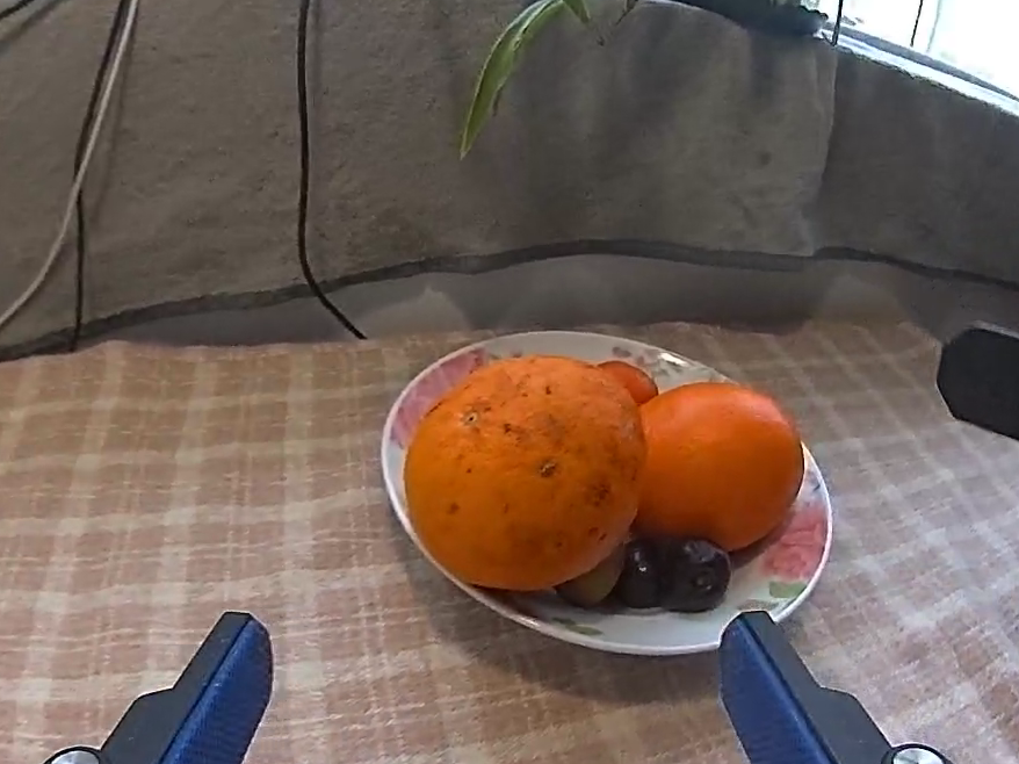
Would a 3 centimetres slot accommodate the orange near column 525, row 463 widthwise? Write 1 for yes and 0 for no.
0

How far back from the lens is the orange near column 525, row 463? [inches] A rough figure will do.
7 inches

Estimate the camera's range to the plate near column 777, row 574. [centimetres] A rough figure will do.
24 centimetres

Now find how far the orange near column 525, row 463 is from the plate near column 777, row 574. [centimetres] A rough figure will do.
12 centimetres

